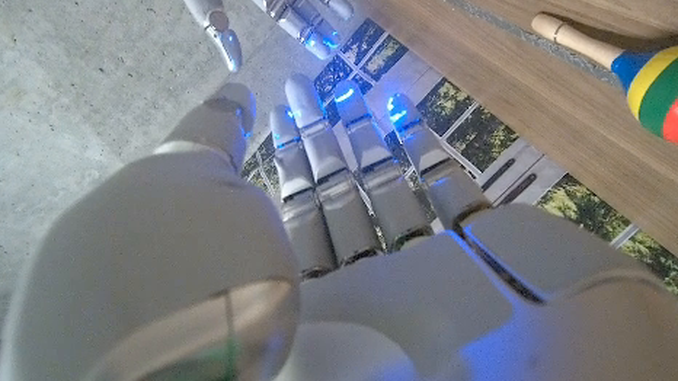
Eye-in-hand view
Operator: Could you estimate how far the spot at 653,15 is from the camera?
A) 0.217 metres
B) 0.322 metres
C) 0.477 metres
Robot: A
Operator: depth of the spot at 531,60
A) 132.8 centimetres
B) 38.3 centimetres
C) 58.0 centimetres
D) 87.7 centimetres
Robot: B
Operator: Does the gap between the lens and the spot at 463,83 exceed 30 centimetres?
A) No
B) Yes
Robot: B
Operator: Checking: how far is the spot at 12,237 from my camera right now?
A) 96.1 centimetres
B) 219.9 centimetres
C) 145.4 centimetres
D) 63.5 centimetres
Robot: A
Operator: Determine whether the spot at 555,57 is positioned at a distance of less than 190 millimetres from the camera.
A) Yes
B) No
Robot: B
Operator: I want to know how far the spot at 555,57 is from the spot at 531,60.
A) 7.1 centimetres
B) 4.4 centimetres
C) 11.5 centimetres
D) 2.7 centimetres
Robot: B
